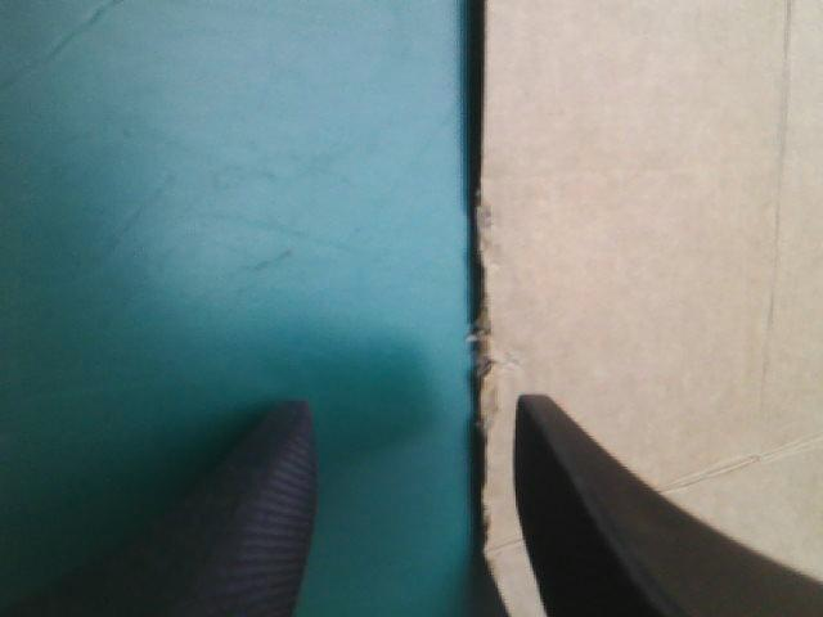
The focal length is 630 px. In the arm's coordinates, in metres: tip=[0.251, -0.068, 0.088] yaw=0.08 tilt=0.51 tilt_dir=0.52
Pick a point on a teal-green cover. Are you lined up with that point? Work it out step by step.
Teal-green cover: pixel (235, 228)
Spot straight below the gripper: (383, 420)
Offset right in the picture ≈ -0.028 m
Offset up in the picture ≈ 0.041 m
Picture right, in the arm's axes = (cos(yaw), sin(yaw)) = (cos(0.08), sin(0.08)) = (0.997, 0.080)
Picture up, in the arm's axes = (-sin(yaw), cos(yaw)) = (-0.080, 0.997)
Move = offset right · picture right + offset up · picture up = -0.028 · (0.997, 0.080) + 0.041 · (-0.080, 0.997) = (-0.031, 0.039) m
Goal = tip + move = (0.251, -0.068) + (-0.031, 0.039) = (0.220, -0.029) m
Length of the move = √((-0.031)² + 0.039²) = 0.050 m
Lined up (within 0.02 m)? 0.050 ≥ 0.02, so no
